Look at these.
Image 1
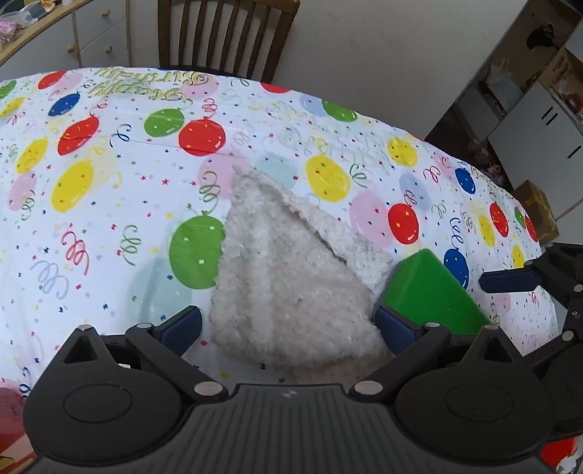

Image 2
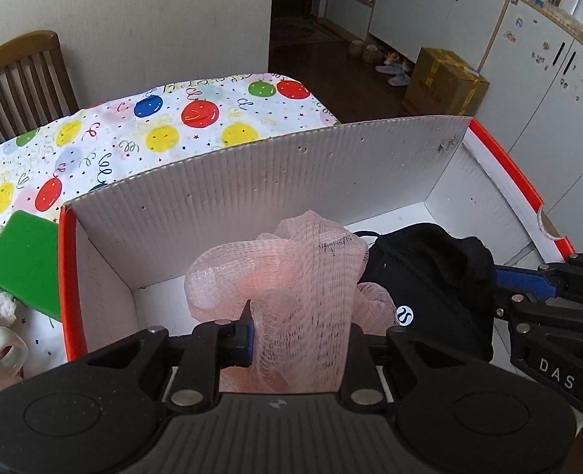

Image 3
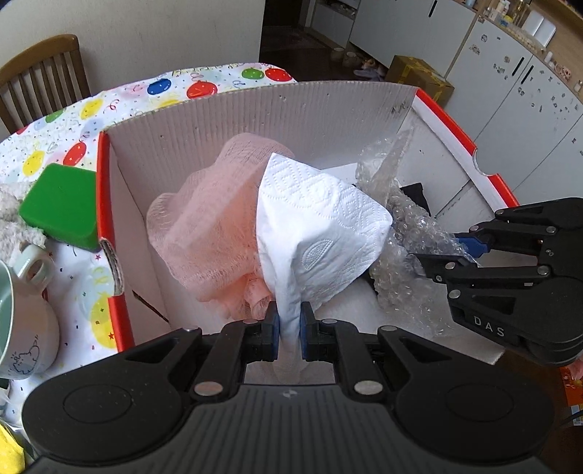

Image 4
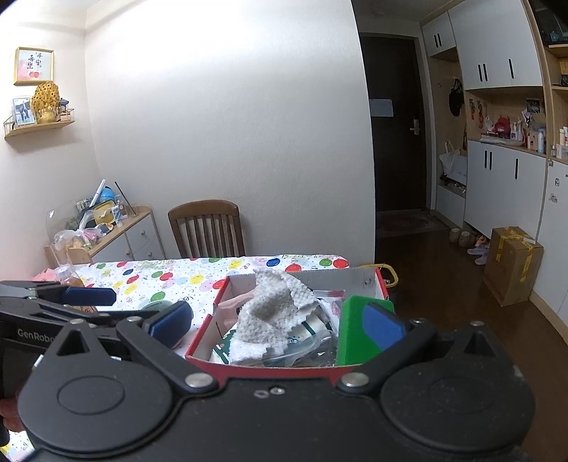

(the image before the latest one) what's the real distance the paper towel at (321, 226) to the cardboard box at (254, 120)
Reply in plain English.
Roughly 0.113m.
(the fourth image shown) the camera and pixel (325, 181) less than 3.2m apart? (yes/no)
yes
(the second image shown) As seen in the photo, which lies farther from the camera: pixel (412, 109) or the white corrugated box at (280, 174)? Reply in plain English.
Pixel (412, 109) lies farther out.
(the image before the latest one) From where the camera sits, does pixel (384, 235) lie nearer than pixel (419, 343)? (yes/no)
no
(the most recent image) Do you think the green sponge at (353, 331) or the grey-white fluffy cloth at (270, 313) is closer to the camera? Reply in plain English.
Should be the green sponge.
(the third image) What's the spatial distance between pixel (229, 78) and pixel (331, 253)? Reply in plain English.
roughly 0.339m
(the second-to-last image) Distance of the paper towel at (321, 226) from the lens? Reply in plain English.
Close to 0.116m.
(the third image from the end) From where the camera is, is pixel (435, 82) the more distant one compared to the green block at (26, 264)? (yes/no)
yes
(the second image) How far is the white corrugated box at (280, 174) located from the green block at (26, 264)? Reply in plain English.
Estimated: 0.198m.
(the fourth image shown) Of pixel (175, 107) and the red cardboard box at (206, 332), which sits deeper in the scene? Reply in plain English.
That's pixel (175, 107).
